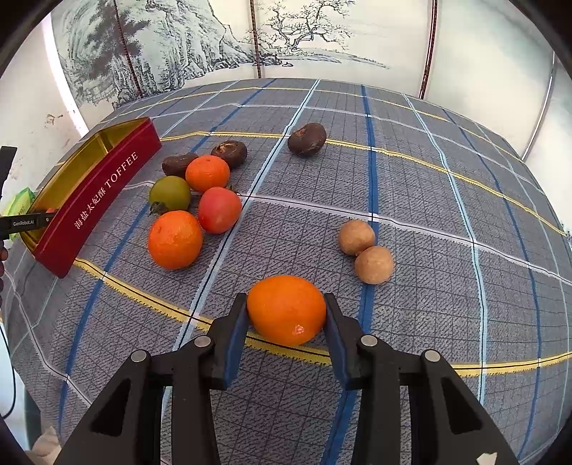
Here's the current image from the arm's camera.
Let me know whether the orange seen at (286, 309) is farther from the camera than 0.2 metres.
No
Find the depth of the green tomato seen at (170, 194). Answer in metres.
0.154 metres or so.
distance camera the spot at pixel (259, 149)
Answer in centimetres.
22.8 centimetres, roughly.
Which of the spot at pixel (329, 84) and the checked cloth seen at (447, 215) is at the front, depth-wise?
The checked cloth seen at (447, 215) is closest.
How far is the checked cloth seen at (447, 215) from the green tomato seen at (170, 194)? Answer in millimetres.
roughly 244 millimetres
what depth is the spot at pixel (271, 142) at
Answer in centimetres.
It's roughly 23.5 centimetres from the lens.
